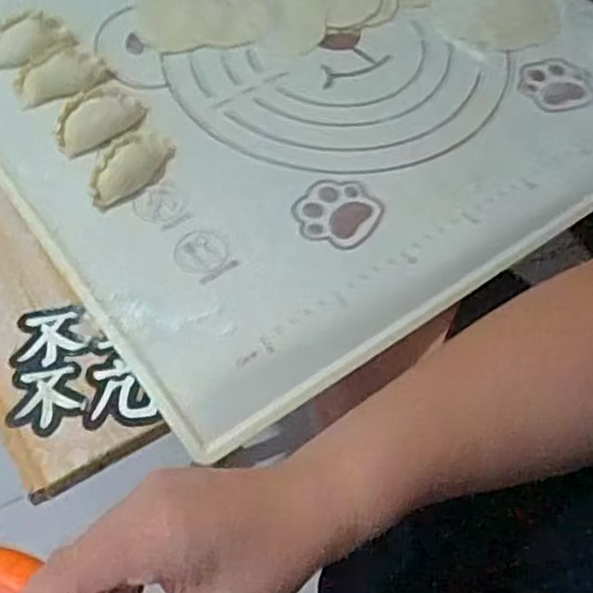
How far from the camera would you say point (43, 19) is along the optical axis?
0.494 metres

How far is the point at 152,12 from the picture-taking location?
52.9 centimetres

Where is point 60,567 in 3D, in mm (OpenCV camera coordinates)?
(-90, 103, 279)

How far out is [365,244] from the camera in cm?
42.0

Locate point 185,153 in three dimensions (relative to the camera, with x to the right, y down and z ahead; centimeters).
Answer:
(-6.7, -8.6, 45.3)

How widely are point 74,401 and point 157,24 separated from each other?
29.2 cm

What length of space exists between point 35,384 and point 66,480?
0.053 meters

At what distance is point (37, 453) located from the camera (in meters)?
0.350

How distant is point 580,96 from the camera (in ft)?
1.627

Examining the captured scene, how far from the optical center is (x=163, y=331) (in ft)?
1.273

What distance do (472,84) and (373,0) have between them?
3.87 inches

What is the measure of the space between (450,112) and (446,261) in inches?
4.67

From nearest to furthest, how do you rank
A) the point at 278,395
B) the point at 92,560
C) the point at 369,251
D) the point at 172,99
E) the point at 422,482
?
the point at 92,560, the point at 422,482, the point at 278,395, the point at 369,251, the point at 172,99

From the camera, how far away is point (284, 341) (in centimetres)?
38.5

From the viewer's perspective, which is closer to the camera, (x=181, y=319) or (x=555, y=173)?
(x=181, y=319)

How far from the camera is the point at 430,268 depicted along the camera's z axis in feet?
1.363

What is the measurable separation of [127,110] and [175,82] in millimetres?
43

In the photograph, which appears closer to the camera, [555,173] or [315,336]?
[315,336]

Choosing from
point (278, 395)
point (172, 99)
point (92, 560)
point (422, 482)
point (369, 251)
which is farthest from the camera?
point (172, 99)

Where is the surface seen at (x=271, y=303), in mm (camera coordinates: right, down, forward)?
(-14, 4, 396)

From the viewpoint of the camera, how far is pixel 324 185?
0.445 meters

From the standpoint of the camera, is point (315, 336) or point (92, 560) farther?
point (315, 336)

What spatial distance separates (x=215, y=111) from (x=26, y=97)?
12.1 centimetres
